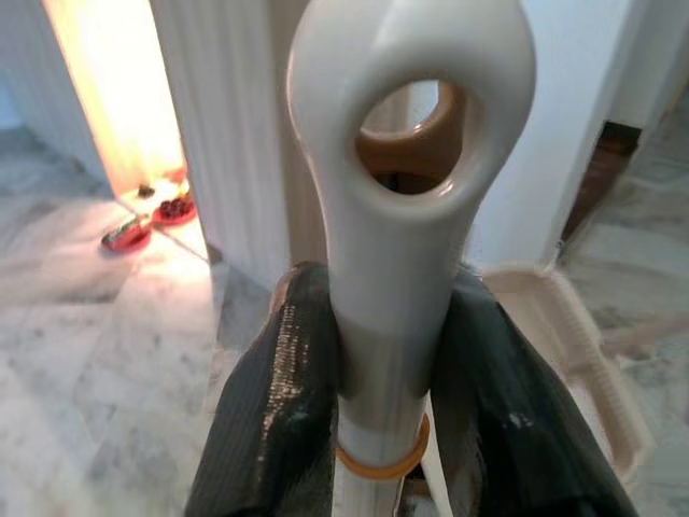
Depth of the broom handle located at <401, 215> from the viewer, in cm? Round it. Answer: It's 6 centimeters away.
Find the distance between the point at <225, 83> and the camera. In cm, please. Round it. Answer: Its depth is about 88 centimeters.
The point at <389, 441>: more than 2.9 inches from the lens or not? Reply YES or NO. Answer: YES.
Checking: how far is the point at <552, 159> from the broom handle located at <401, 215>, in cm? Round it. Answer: Around 101 centimeters.
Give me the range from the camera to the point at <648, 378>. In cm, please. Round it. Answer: Maybe 101 centimeters.
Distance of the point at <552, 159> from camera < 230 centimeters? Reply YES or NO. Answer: YES.
